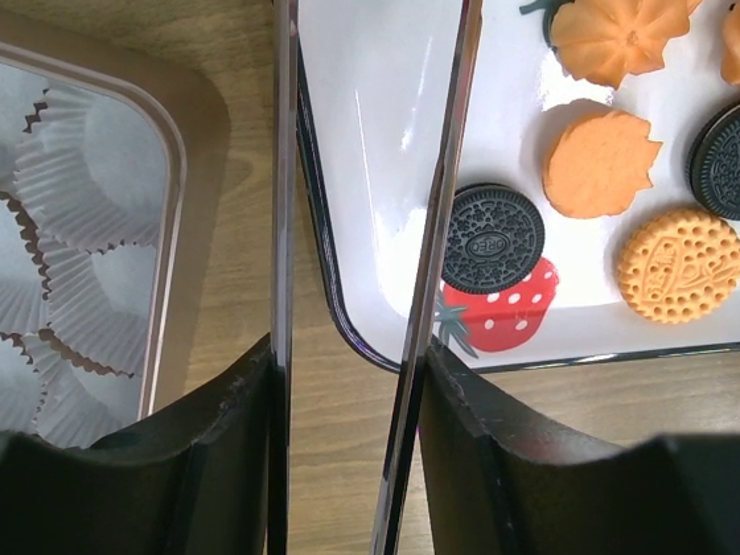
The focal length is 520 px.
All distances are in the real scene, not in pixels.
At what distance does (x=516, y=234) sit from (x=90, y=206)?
173mm

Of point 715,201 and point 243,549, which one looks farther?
point 715,201

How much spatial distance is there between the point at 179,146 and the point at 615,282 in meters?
0.185

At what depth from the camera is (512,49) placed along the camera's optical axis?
7.44 inches

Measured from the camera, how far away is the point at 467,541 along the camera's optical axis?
0.263 ft

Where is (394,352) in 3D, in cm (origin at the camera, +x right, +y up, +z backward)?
(1.1, -3.4, -23.3)

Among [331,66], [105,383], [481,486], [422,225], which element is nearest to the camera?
[481,486]

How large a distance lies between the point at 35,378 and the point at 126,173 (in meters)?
0.104

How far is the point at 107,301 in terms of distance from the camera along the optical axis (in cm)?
23.4

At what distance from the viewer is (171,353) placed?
8.17 inches

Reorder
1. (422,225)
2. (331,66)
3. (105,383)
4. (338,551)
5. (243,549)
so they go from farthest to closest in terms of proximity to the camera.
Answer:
(338,551) → (105,383) → (422,225) → (331,66) → (243,549)

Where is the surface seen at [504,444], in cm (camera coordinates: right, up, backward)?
(1.8, -2.3, -7.1)

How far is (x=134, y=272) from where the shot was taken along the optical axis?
229mm

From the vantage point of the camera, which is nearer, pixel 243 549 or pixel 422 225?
pixel 243 549

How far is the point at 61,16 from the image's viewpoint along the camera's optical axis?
0.189 m

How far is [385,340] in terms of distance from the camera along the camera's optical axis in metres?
0.233

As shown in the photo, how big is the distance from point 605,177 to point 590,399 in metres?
0.123

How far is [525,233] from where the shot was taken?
0.680 feet

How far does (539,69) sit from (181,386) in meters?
0.215

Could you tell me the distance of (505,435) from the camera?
77 mm

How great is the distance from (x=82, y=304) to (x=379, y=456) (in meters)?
0.169

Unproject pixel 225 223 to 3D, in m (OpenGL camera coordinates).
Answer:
(-0.063, 0.023, -0.224)

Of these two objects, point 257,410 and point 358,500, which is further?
point 358,500
